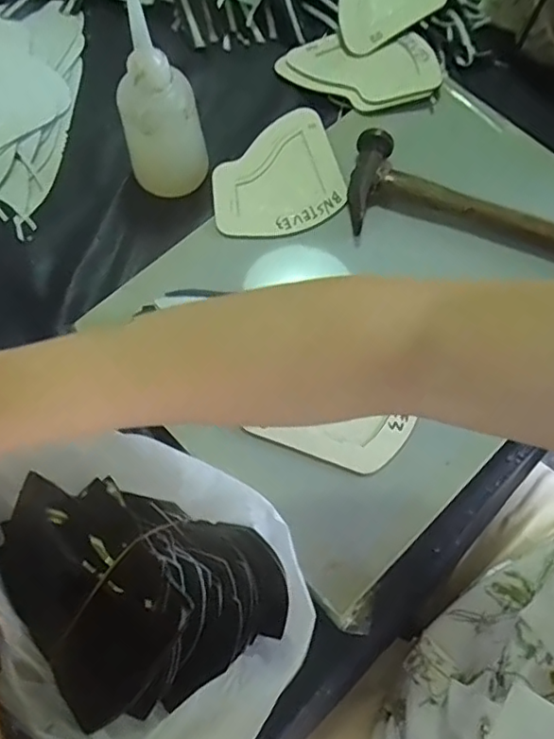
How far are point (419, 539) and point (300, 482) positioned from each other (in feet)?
0.303

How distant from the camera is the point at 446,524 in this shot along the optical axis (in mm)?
418

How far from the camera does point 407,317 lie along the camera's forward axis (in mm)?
260

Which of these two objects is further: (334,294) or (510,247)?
(510,247)

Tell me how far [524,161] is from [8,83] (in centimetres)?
47.6

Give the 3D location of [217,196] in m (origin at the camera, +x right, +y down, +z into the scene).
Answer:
(-0.049, -0.145, 0.495)

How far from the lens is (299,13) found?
0.587 meters

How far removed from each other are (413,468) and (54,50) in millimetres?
505

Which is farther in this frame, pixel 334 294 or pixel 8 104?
pixel 8 104

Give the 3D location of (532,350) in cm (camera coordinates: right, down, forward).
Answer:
(10.5, -0.8, 24.2)

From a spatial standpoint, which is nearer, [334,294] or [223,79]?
[334,294]

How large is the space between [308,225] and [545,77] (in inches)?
12.95

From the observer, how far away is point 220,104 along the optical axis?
0.563 metres

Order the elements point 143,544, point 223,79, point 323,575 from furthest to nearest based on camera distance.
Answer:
point 223,79
point 323,575
point 143,544

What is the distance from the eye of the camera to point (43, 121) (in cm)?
52.8

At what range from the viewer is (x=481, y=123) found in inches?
21.66

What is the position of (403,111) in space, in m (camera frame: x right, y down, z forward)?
(0.116, -0.237, 0.541)

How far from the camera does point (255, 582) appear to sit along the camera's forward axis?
348mm

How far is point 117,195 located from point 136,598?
34.9 centimetres

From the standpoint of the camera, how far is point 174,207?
1.662 ft

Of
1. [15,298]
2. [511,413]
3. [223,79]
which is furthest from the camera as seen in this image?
[223,79]

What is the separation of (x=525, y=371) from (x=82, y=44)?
0.549 m

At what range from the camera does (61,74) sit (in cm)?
55.4
